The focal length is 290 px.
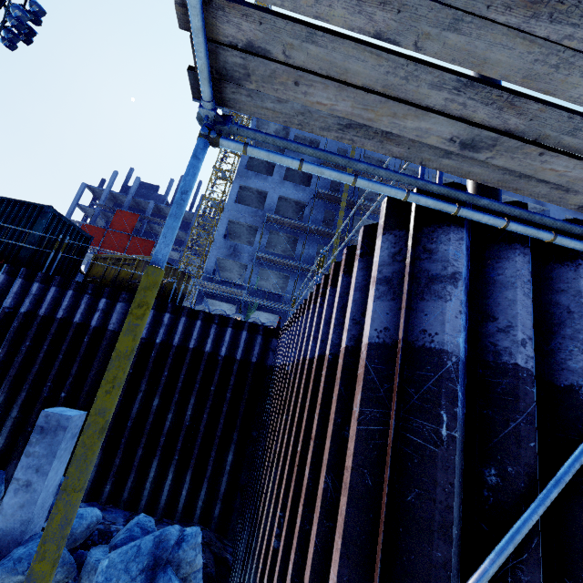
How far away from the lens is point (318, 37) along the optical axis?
1269 mm

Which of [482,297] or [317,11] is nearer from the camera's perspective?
[317,11]

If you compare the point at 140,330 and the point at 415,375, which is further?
the point at 415,375

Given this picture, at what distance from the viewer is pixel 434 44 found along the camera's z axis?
3.96 feet

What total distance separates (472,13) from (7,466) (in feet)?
39.2

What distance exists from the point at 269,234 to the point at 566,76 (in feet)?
96.8

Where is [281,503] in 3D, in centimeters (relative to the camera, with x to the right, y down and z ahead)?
(-12, 250, 345)

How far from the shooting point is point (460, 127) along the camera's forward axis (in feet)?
4.95

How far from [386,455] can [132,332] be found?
156 centimetres

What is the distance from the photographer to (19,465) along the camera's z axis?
226 inches

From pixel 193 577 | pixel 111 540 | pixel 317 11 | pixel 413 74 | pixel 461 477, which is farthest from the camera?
pixel 111 540

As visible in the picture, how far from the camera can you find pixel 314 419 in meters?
2.90

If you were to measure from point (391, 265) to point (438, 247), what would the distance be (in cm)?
33

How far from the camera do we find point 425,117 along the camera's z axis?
1497 mm

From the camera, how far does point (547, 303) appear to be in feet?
6.90

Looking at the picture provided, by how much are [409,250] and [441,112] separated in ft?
2.84

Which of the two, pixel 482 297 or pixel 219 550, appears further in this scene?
pixel 219 550

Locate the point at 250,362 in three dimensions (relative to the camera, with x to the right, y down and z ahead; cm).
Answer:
(-132, 226, 931)

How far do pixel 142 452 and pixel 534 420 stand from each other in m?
9.37

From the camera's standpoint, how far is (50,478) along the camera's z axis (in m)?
5.88

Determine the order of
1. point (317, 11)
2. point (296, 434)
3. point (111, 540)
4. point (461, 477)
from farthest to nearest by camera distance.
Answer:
point (111, 540) > point (296, 434) > point (461, 477) > point (317, 11)

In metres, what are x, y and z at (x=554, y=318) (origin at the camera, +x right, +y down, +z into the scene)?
(1.85, 0.19, 2.05)

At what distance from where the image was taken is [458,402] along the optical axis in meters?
1.69
